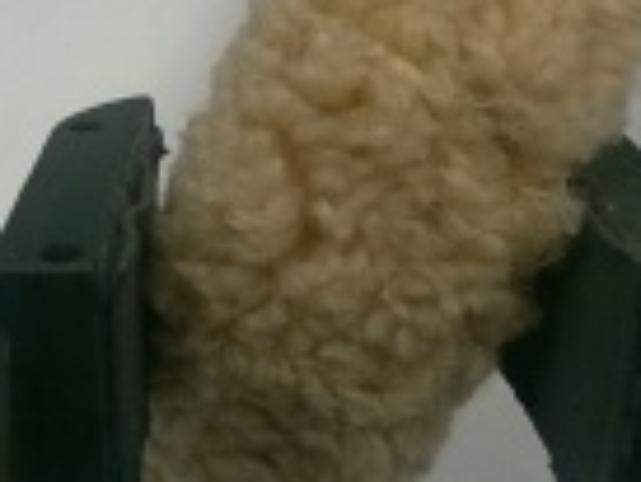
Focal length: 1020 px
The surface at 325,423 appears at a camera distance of ten centimetres.
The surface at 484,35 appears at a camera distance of nine centimetres.
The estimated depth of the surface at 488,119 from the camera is nine centimetres.
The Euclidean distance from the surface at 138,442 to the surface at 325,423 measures two centimetres.
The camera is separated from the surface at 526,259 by ten centimetres.
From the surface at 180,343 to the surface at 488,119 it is four centimetres.
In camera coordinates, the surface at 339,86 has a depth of nine centimetres.
